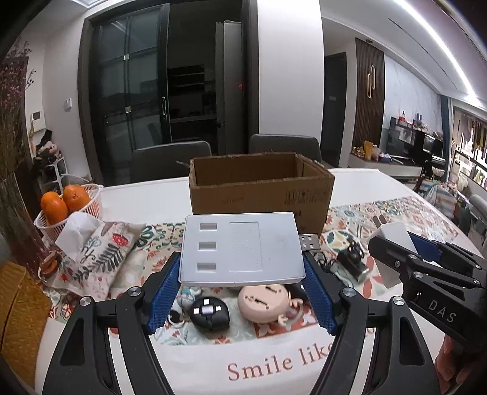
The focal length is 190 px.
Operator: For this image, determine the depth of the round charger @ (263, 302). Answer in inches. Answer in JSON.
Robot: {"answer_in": 8.5}
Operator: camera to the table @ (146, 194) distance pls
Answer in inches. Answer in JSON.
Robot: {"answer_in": 21.9}
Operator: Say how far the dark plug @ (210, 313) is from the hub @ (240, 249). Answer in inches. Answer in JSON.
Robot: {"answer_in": 6.2}
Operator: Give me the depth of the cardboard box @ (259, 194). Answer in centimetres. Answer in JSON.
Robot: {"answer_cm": 25.0}
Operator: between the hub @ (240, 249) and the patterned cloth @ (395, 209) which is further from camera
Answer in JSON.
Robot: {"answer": "patterned cloth"}
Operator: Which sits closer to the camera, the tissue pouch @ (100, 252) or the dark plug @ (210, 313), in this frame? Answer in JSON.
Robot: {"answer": "dark plug"}
